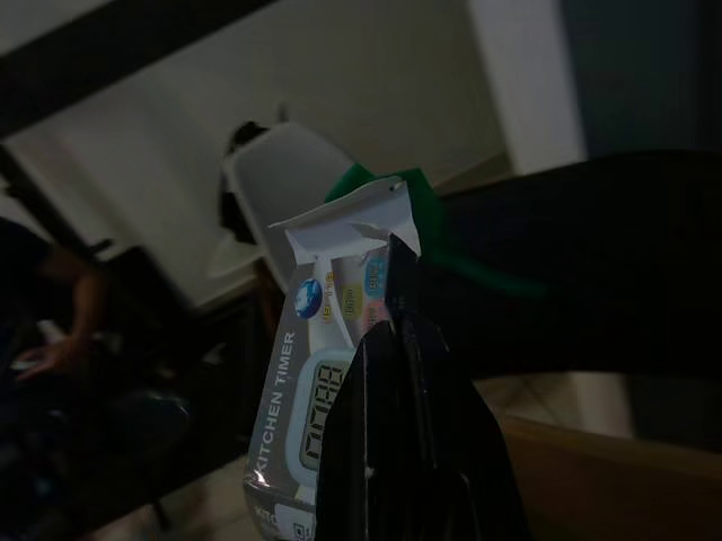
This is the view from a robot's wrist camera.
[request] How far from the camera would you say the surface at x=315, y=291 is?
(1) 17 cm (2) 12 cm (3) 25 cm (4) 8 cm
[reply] (1)
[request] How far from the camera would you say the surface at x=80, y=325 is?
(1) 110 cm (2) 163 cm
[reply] (1)
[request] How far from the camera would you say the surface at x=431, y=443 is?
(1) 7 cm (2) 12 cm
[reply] (1)
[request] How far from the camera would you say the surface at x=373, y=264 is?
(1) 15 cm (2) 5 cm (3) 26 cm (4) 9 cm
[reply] (1)
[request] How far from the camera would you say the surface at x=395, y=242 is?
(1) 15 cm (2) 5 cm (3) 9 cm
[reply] (1)
